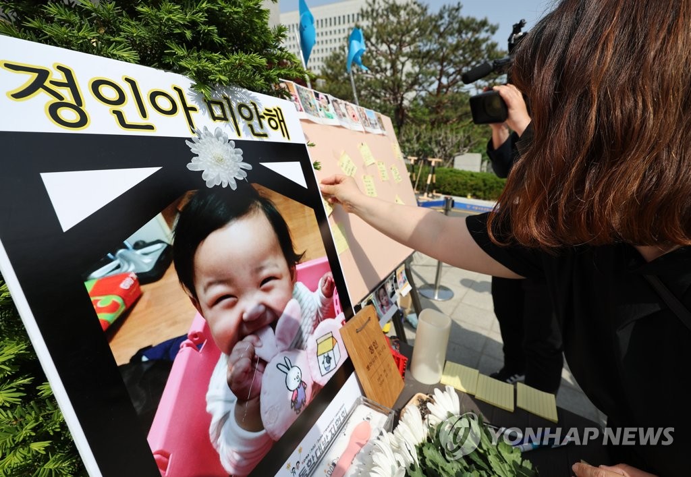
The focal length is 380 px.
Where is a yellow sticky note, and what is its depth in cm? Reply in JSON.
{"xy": [537, 401], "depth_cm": 69.9}
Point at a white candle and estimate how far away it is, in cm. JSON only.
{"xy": [430, 346], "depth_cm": 71.9}
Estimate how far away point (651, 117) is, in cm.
40.8
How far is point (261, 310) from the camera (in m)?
0.484
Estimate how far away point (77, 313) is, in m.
0.337
